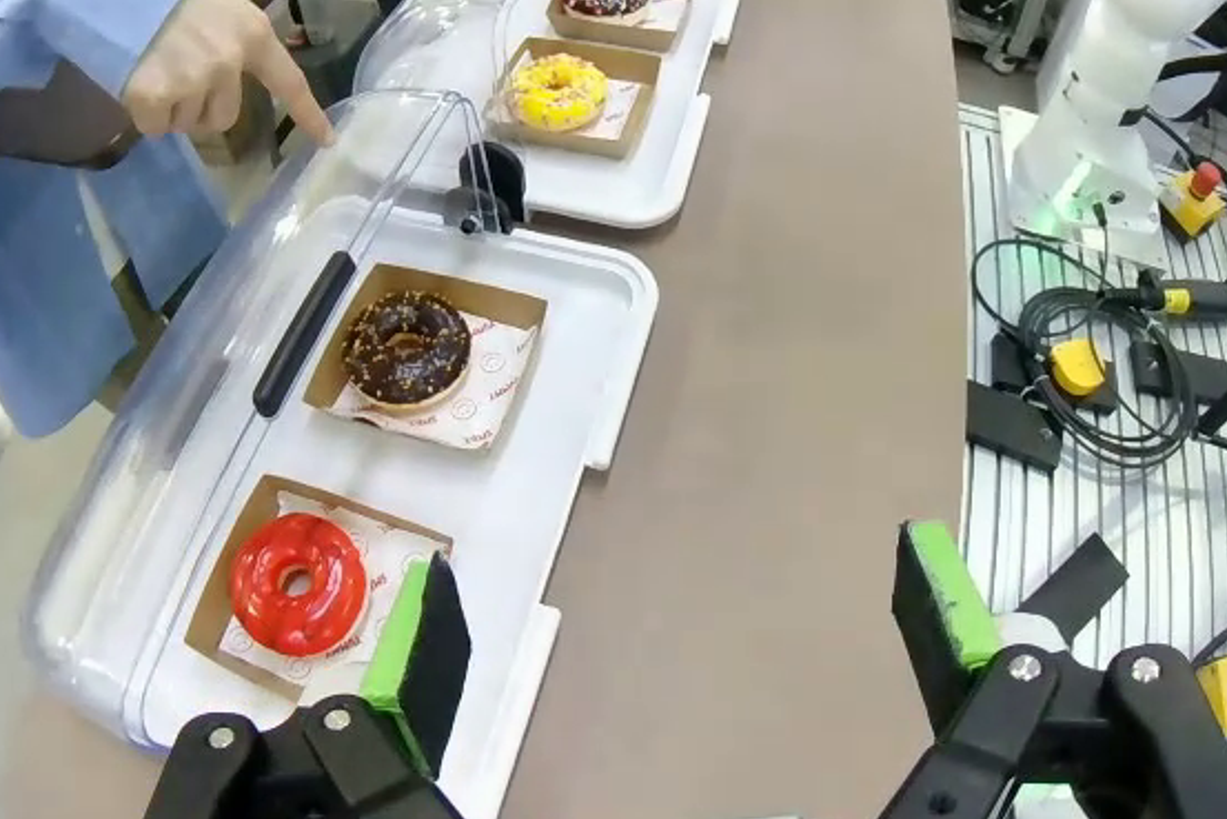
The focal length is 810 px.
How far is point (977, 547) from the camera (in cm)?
66.1
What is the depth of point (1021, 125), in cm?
96.9
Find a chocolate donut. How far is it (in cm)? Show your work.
Location: (409, 345)
Edge pixels: (360, 392), (454, 308)
Span in pixels = √((454 − 360)² + (392 − 308)²) = 126 px
Actual span ≈ 9.3 cm
Distance from the camera = focal length × actual span ÷ span in pixels = 810 × 9.3 ÷ 126 = 59.8 cm
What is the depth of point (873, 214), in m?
0.68
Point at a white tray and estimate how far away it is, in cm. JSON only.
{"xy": [502, 500], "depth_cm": 52.4}
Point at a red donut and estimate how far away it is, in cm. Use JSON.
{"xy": [300, 544], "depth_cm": 47.1}
